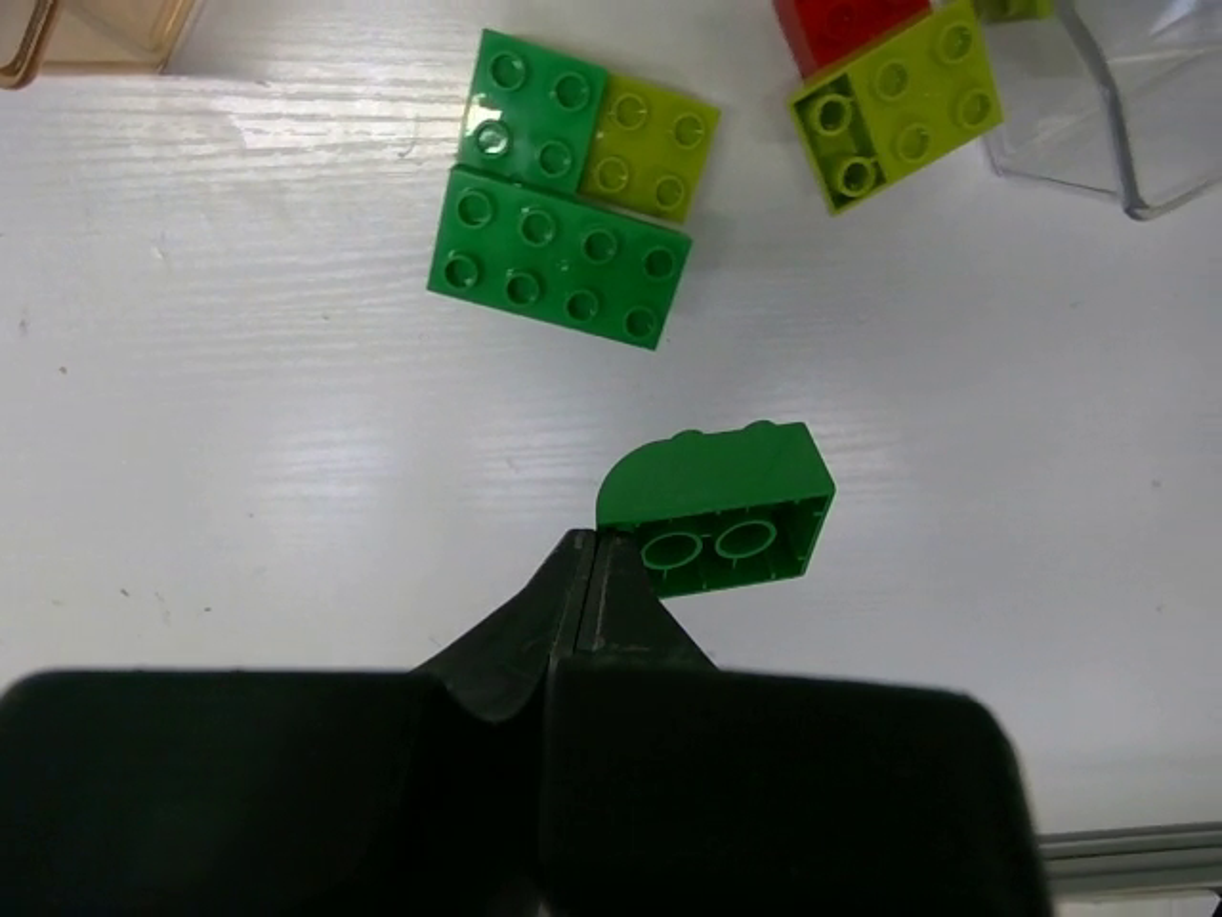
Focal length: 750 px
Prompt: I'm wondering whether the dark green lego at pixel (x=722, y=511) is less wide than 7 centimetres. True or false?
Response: true

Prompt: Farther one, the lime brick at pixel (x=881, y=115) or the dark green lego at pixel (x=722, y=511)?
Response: the lime brick

